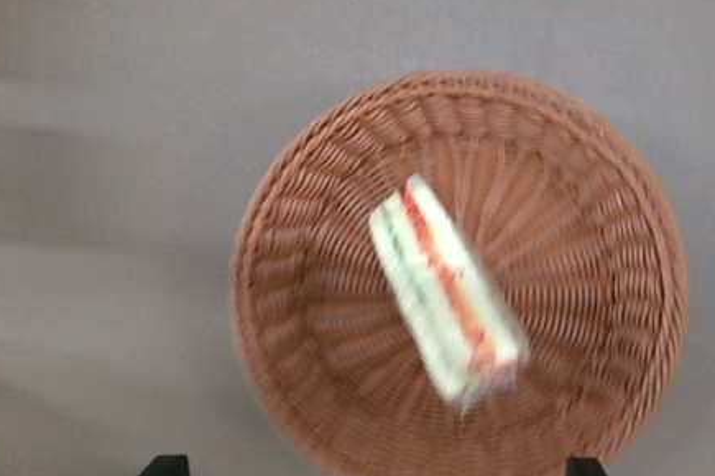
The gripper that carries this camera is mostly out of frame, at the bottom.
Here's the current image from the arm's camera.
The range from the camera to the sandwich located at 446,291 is 37 centimetres.
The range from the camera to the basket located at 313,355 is 46 centimetres.
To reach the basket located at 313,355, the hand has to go left.
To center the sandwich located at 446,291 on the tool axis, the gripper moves 2 centimetres to the right and 0 centimetres up.
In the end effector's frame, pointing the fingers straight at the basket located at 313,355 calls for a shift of 7 centimetres to the left and 6 centimetres down.
